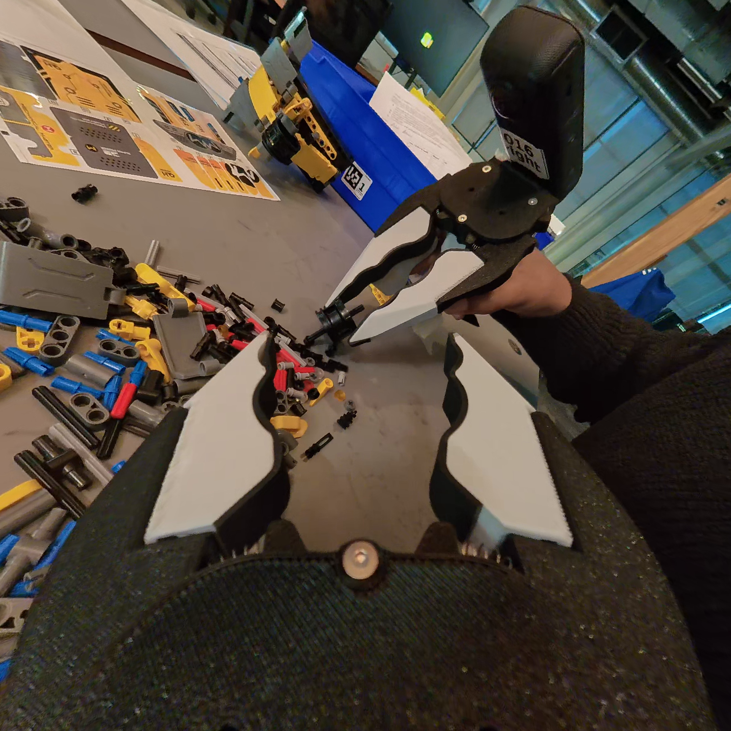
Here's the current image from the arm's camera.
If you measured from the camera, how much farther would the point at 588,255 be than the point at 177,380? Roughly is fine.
The point at 588,255 is 182 inches farther back.
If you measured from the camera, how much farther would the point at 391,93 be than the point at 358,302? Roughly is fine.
The point at 391,93 is 9 inches farther back.
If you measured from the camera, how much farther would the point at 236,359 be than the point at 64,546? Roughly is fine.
The point at 236,359 is 2 inches farther back.
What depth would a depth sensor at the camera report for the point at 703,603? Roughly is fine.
It's roughly 6 inches from the lens.
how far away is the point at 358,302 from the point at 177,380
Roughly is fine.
Best guess: 8 inches.
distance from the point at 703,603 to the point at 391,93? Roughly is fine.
About 28 inches apart.
